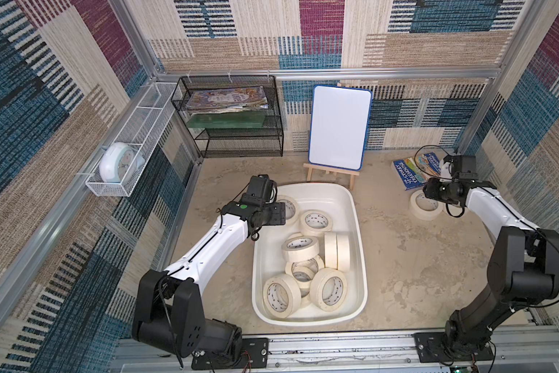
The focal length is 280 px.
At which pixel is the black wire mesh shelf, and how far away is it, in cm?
(240, 116), 106.0 cm
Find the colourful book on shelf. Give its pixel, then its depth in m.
(205, 100), 0.857 m
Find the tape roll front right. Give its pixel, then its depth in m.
(328, 287), 0.848 m
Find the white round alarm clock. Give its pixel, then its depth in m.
(118, 163), 0.634 m
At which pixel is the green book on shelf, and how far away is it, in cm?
(205, 119), 101.2 cm
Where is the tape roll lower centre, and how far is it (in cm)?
(305, 271), 85.5 cm
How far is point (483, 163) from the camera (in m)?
1.11
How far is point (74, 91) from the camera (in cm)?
65.0
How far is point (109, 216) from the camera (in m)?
0.75
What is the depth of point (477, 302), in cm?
60.9
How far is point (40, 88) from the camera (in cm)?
56.8
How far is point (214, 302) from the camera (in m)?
0.83
